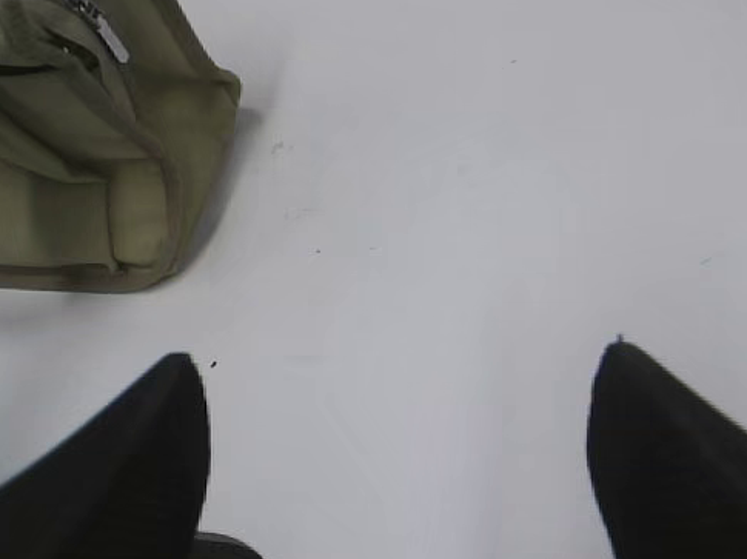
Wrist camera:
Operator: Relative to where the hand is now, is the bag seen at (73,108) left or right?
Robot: left
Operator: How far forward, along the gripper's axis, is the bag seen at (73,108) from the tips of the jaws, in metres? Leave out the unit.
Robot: 0.228
